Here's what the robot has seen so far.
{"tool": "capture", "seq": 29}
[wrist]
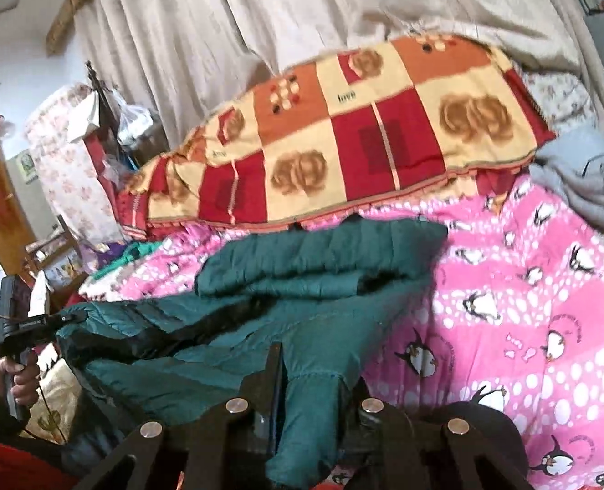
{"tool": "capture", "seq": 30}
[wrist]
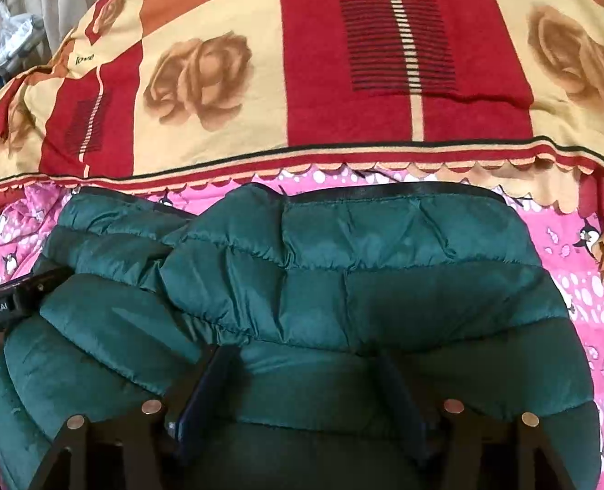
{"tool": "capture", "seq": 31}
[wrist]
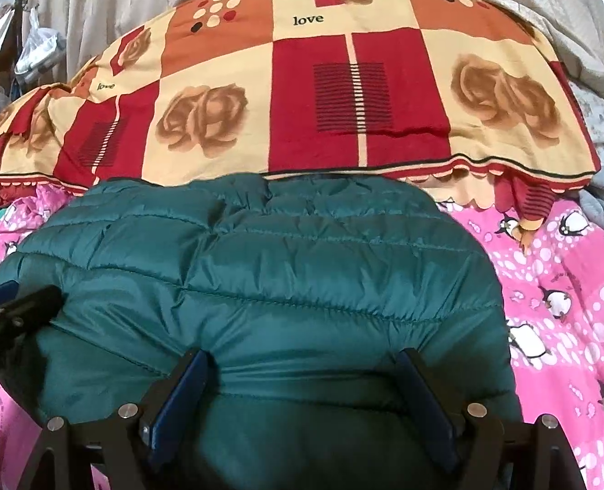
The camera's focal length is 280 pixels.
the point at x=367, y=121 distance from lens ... 15.5 inches
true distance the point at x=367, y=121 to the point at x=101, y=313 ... 16.2 inches
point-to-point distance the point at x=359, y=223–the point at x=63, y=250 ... 8.0 inches
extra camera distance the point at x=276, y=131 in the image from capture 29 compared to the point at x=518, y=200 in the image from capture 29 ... 17.9 inches
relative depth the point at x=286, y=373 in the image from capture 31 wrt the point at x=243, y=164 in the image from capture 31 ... -13.2 inches
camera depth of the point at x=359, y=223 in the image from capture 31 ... 6.3 inches
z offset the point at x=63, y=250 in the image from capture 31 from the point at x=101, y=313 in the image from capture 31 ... 1.5 inches
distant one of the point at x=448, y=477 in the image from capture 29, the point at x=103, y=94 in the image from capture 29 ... The point at x=103, y=94 in the image from capture 29
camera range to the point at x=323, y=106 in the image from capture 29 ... 31.3 inches
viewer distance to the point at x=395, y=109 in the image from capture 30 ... 10.3 inches
